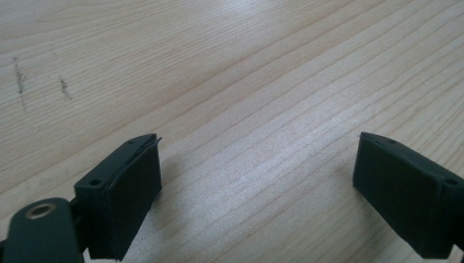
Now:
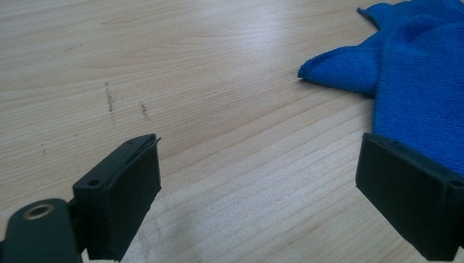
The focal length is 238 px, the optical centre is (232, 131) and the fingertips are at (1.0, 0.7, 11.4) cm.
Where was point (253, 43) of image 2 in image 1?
out of view
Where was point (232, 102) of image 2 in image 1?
[175, 63]
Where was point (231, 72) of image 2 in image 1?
[174, 26]
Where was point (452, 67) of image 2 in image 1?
out of view
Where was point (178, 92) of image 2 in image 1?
[107, 59]
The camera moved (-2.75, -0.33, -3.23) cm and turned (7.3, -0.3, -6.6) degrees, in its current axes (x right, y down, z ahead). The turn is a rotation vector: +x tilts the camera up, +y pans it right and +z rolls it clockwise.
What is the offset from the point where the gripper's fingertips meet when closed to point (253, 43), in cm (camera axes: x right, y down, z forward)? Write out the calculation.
Same point in image 1: out of view, so can't triangulate
Depth ≈ 20.6 cm
Right of the camera = (x - centre x) · depth / focal length = (253 - 232) · 20.6 / 238 = 1.8 cm
Down from the camera = (y - centre y) · depth / focal length = (43 - 131) · 20.6 / 238 = -7.6 cm
From the fingertips = (right, down, depth) - fingertips = (1.8, -7.6, 20.6) - (1.0, 0.7, 11.4) = (0.8, -8.3, 9.2) cm
Between the fingers? no
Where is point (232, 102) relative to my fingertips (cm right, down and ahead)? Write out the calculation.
Same point in image 1: (175, 63)
Lens distortion: small
Without the rotation = (175, 63) rotated by (-7.3, 0.3, 6.6) degrees = (184, 89)
Shift in x = 184 - 232 = -48 px
Pixels from centre = 184 - 232 = -48 px
Depth = (focal length · move right - pixels from centre · move ahead) / shift = (238 · (-2.75) - (-48) · (-3.23)) / (-48) = (-654.5 - 155.04) / (-48) = -809.54 / (-48) = 16.9 cm
Right of the camera = (x - centre x) · depth / focal length = (232 - 232) · 16.9 / 238 = 0.0 cm
Down from the camera = (y - centre y) · depth / focal length = (102 - 131) · 16.9 / 238 = -2.1 cm
From the fingertips = (right, down, depth) - fingertips = (0.0, -2.1, 16.9) - (1.0, 0.7, 11.4) = (-1.0, -2.8, 5.5) cm
Between the fingers? no
